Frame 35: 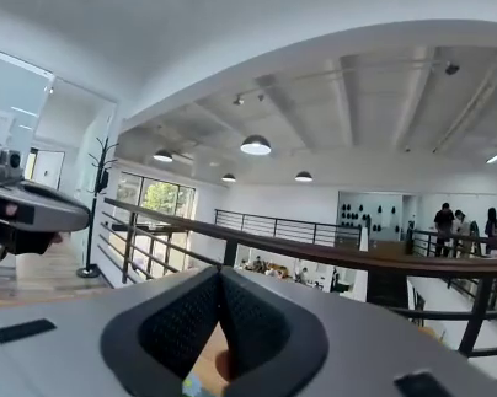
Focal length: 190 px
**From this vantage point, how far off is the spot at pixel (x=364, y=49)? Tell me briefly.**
Estimated at 84cm.

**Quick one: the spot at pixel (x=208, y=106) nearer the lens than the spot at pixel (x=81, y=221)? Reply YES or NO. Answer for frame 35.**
NO

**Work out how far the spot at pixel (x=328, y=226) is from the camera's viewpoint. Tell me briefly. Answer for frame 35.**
Looks like 613cm.

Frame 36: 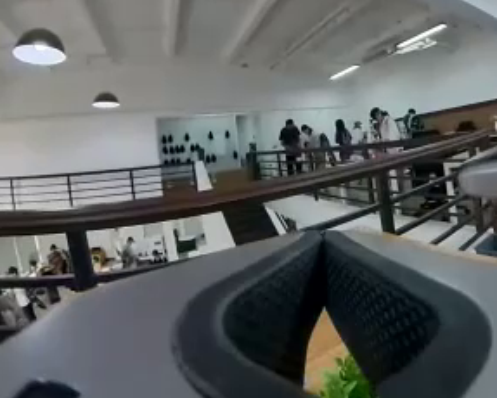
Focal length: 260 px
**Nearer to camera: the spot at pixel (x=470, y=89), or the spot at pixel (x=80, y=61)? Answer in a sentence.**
The spot at pixel (x=470, y=89) is closer.

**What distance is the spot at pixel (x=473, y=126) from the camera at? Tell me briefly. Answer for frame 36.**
384cm from the camera.

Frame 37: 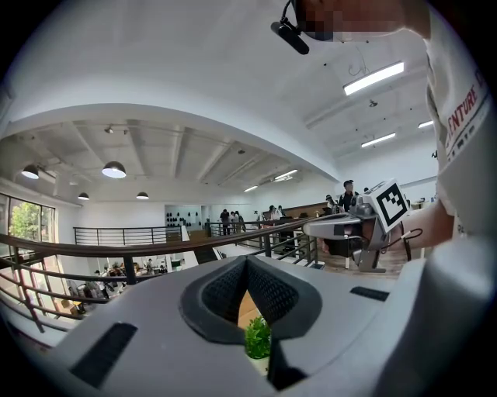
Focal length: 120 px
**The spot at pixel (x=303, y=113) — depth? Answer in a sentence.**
I'd estimate 243cm.

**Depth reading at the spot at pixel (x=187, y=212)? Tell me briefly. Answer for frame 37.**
Depth: 595cm.

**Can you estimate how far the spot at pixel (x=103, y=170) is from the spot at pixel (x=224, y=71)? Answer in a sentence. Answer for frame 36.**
It's about 356cm.

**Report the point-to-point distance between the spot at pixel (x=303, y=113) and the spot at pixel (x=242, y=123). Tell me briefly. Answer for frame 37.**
~230cm

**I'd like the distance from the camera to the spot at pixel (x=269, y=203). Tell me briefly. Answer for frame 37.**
Roughly 641cm.

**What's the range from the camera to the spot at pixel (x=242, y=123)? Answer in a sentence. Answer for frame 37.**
It's 126cm away.

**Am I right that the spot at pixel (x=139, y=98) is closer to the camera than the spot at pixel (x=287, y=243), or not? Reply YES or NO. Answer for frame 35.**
NO

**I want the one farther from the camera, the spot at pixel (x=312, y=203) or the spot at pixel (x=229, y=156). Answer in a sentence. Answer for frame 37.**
I think the spot at pixel (x=312, y=203).

